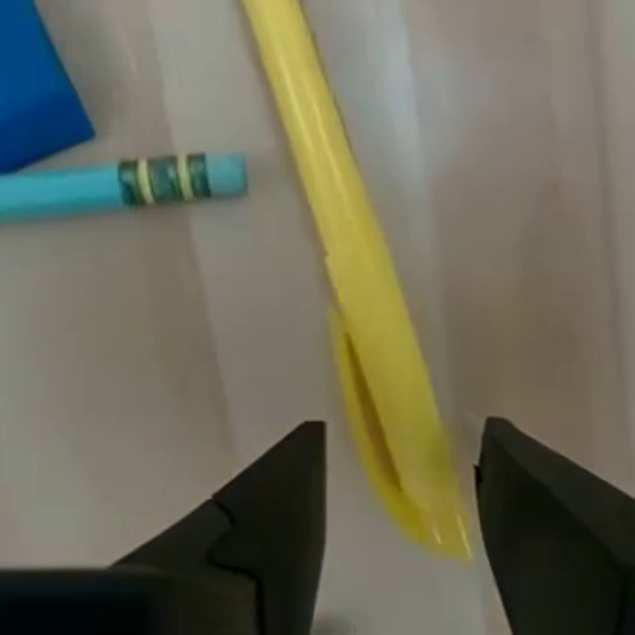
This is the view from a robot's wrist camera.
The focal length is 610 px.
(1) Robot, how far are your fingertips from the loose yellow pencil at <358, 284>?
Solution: 0.030 m.
